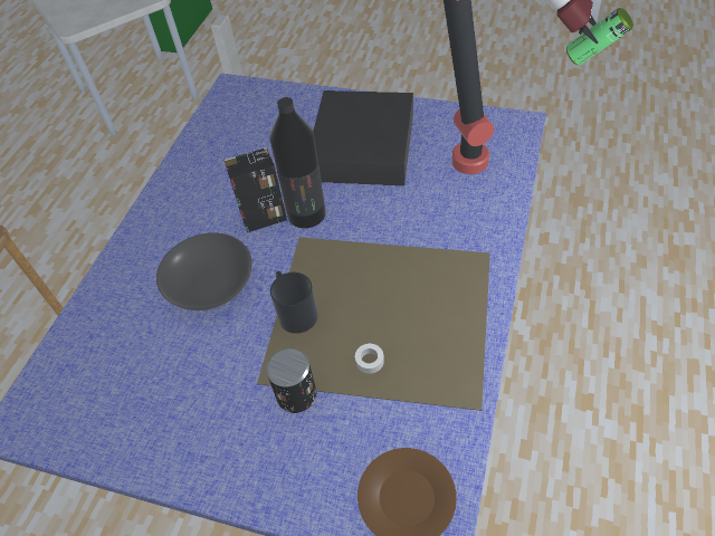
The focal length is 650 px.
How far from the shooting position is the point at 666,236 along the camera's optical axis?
2176mm

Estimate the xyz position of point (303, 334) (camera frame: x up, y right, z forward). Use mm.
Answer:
(-130, -107, 1265)

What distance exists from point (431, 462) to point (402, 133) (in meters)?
0.771

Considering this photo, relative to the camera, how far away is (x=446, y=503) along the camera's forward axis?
103.8 centimetres

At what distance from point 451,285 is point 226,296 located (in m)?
0.463

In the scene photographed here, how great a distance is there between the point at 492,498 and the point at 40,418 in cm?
110.5

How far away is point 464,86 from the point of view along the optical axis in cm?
132.2

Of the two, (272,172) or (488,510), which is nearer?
(272,172)

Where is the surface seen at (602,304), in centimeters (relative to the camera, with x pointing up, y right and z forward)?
(-11.4, 77.2, 202.7)

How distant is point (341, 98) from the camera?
1.603 meters

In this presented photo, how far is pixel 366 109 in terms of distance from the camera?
1569 mm

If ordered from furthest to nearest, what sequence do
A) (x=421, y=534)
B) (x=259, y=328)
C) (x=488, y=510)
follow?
(x=488, y=510) > (x=259, y=328) > (x=421, y=534)

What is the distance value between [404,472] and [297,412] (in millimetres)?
219

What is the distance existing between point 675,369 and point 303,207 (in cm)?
122.7

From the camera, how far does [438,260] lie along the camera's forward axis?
1.354 m

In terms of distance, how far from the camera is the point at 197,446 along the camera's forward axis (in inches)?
44.90

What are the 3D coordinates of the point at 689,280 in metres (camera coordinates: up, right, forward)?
(-0.041, 1.063, 2.059)

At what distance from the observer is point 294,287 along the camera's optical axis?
50.25 inches

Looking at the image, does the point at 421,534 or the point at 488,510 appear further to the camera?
the point at 488,510

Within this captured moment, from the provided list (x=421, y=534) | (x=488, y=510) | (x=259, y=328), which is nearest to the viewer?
(x=421, y=534)

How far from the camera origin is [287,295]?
1.289 m

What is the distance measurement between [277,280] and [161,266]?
27.5cm
